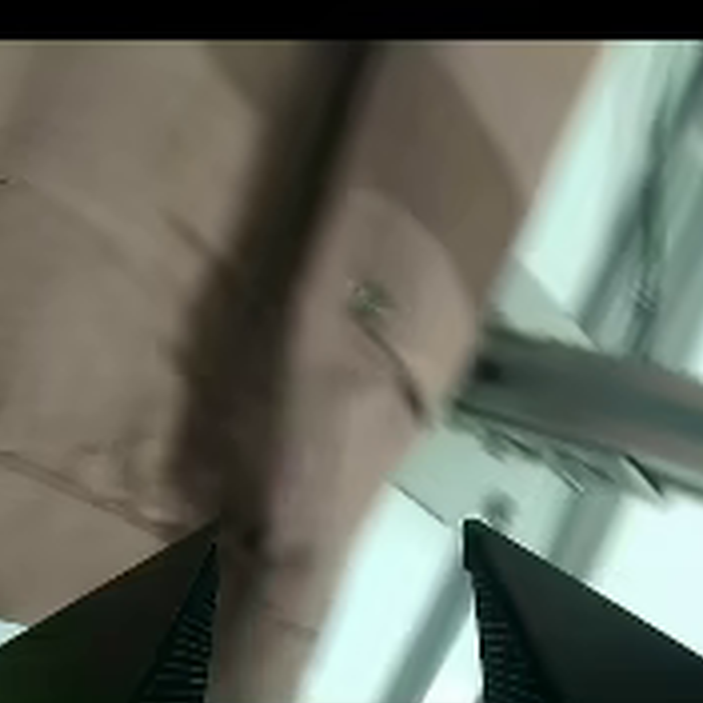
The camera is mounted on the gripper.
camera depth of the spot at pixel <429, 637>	15.8 inches
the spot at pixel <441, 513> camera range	15.4 inches
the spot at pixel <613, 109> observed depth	16.6 inches
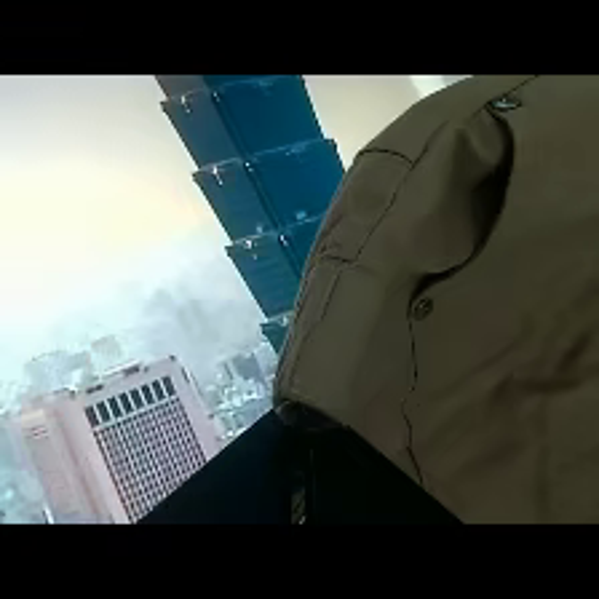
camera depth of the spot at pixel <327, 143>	13.8 inches
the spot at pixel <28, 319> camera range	10.9 inches
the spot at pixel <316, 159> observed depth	13.5 inches
